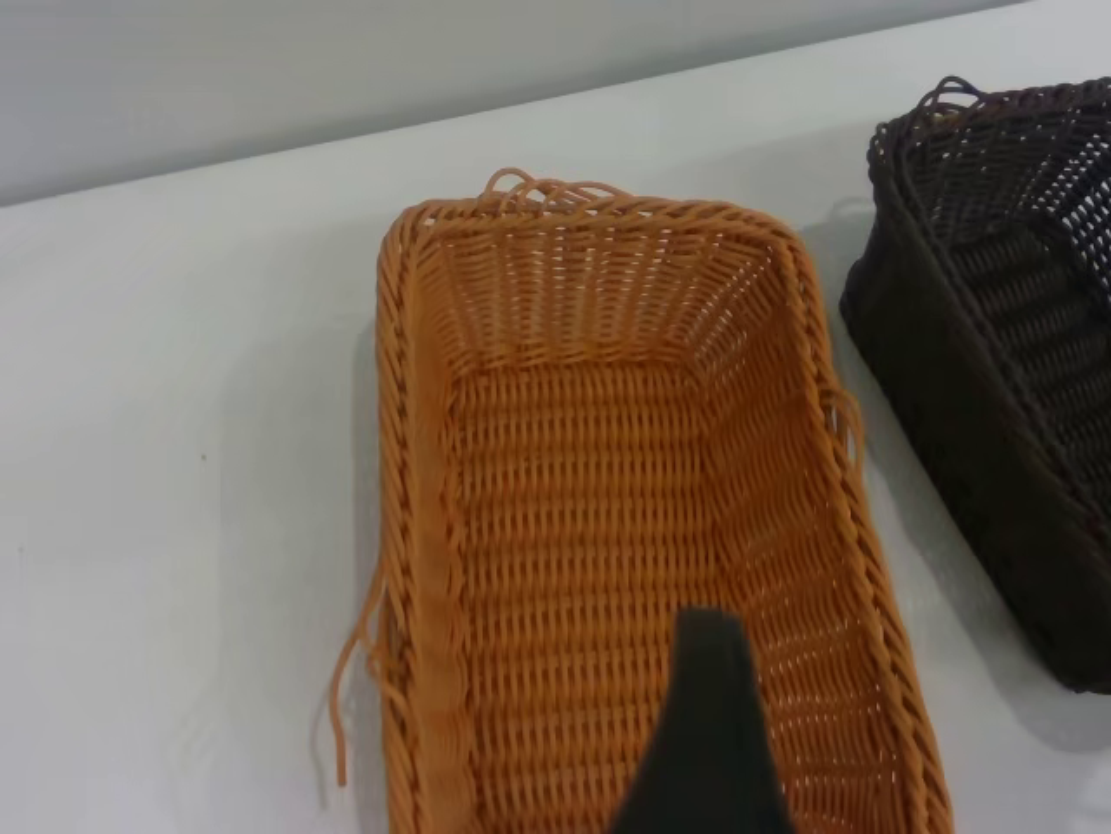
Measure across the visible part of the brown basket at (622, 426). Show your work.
Real size ≈ 23.4 cm
Edges: (641, 198), (641, 753)
Size in pixels = 753 - 198 = 555 px
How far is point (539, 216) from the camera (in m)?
0.46
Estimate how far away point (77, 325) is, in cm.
49.0
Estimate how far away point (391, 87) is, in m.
0.58
